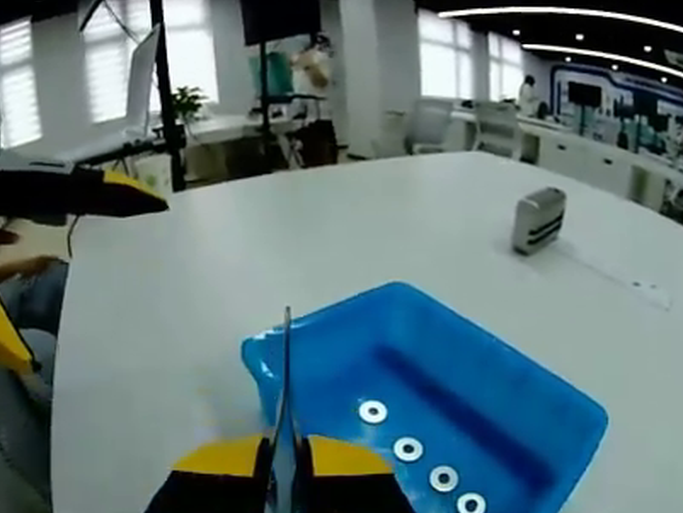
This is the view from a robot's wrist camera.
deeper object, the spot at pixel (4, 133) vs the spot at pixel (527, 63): the spot at pixel (527, 63)
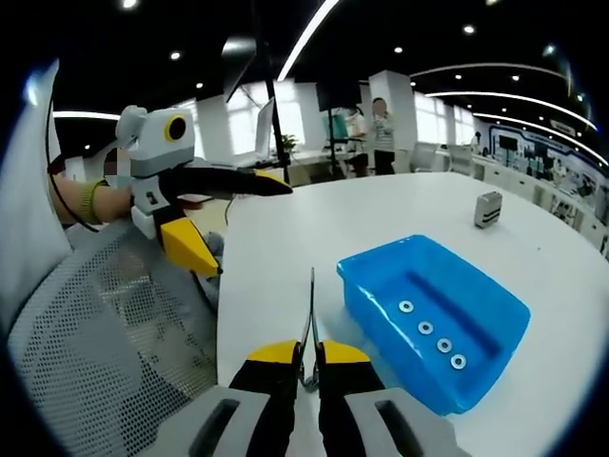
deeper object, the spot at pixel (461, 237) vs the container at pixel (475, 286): the spot at pixel (461, 237)
